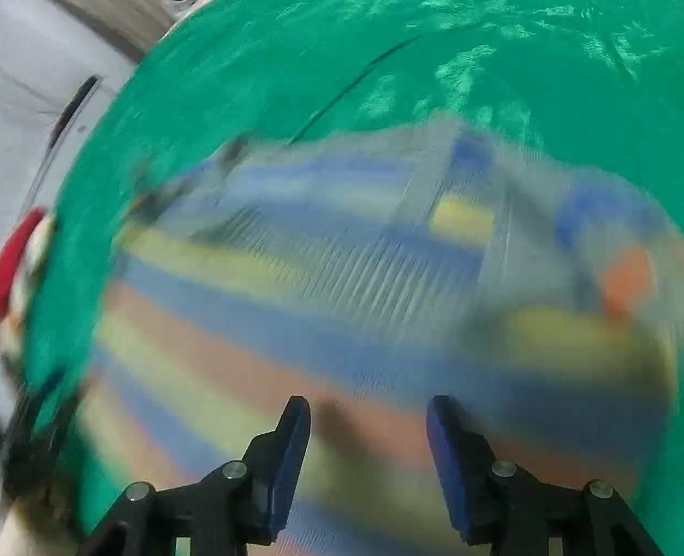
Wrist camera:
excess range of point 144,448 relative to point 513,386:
3.8 in.
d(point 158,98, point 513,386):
27.6 in.
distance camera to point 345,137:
8.8 in.
